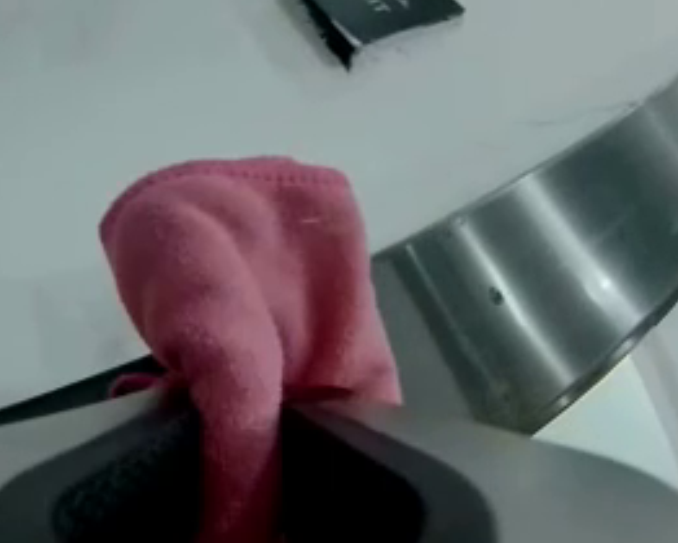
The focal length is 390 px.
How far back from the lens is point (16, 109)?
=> approx. 7 inches
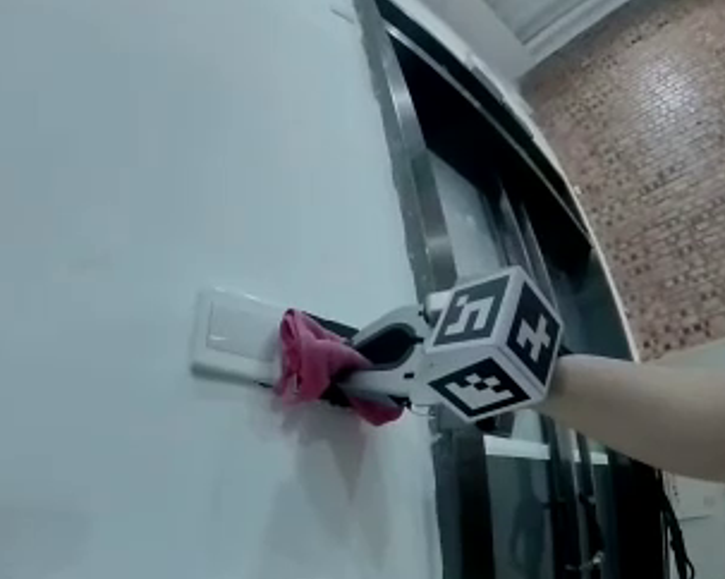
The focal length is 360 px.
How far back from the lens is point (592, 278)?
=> approx. 79 inches
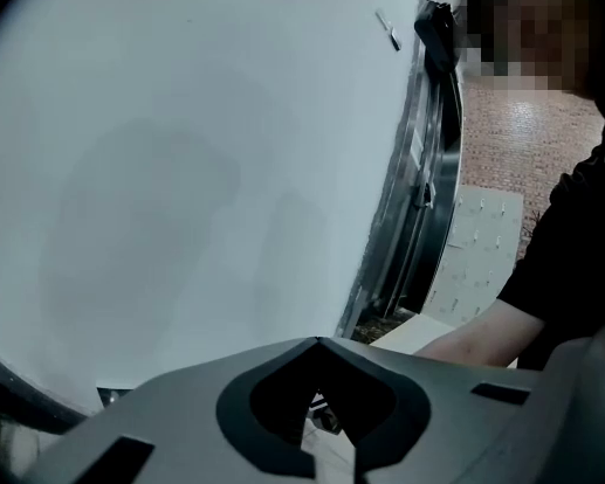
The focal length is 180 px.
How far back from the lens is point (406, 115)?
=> approx. 20 inches
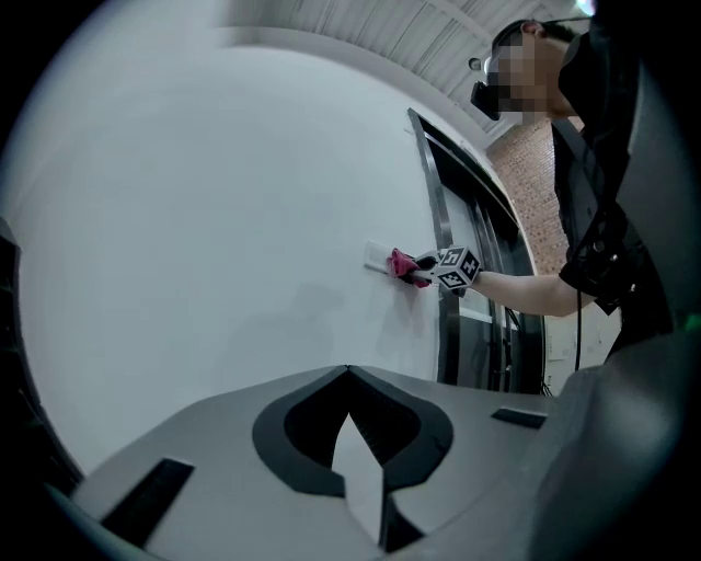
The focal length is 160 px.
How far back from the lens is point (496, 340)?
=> approx. 34 inches
